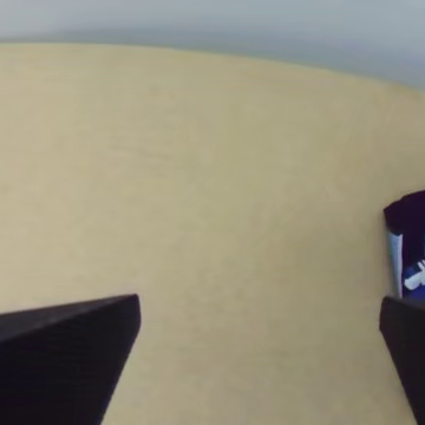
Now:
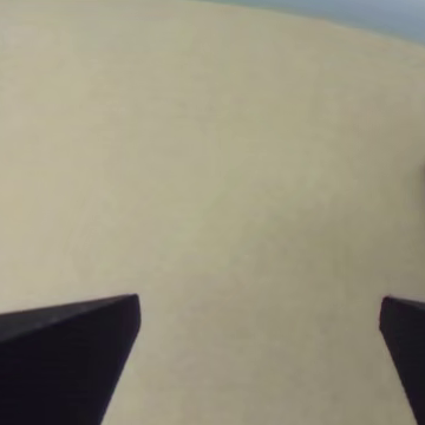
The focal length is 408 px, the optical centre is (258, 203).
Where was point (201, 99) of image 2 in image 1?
[160, 148]
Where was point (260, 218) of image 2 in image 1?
[216, 261]
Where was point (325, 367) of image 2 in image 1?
[282, 399]
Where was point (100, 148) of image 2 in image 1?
[67, 197]
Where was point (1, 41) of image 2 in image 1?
out of view
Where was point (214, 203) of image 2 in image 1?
[173, 248]
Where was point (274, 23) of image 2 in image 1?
[231, 67]
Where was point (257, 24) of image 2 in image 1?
[215, 69]
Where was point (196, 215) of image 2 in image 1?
[156, 260]
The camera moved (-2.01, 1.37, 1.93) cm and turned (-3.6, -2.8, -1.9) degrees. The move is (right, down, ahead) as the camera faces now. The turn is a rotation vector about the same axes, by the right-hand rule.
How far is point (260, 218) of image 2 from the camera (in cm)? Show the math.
Match in image 1: (216, 261)
Lens distortion: small
With the camera's turn undone = (216, 261) rotated by (3.6, 2.8, 1.9) degrees = (235, 234)
Parallax in x = 235 - 260 = -25 px
Pixels from centre = 235 - 258 = -23 px
Depth = (focal length * move right - pixels from centre * move ahead) / parallax = (408 * (-2.01) - (-23) * 1.93) / (-25) = (-820.08 - (-44.39)) / (-25) = -775.69 / (-25) = 31.0 cm
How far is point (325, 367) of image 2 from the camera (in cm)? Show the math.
Match in image 1: (282, 399)
Lens distortion: too large to triangulate
Estimated depth ~ 26.9 cm
